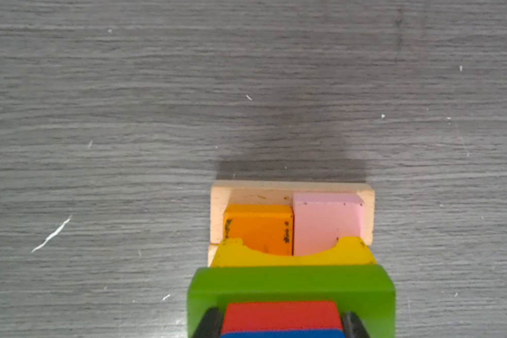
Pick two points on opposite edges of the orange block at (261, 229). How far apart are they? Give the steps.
Physical size: about 2.8 cm
Opposite edges: (223, 229), (292, 230)
Apparent size = sqrt((292 - 223)^2 + (230 - 229)^2) = 69 px
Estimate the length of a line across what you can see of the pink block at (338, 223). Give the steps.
Physical size: about 2.9 cm
Opposite edges: (294, 223), (365, 223)
Apparent size = 365 - 294 = 71 px
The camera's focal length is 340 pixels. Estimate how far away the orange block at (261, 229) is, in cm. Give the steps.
Depth = focal length * physical size / apparent size = 340 * 2.8 / 69 = 13.8 cm
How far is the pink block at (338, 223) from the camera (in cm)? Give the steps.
Depth = focal length * physical size / apparent size = 340 * 2.9 / 71 = 13.9 cm
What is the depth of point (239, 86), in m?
0.164
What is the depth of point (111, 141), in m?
0.163
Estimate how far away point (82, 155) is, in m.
0.163
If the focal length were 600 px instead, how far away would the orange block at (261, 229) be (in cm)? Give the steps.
Depth = focal length * physical size / apparent size = 600 * 2.8 / 69 = 24.3 cm
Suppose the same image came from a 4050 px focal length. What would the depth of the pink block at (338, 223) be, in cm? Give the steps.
Depth = focal length * physical size / apparent size = 4050 * 2.9 / 71 = 165.4 cm
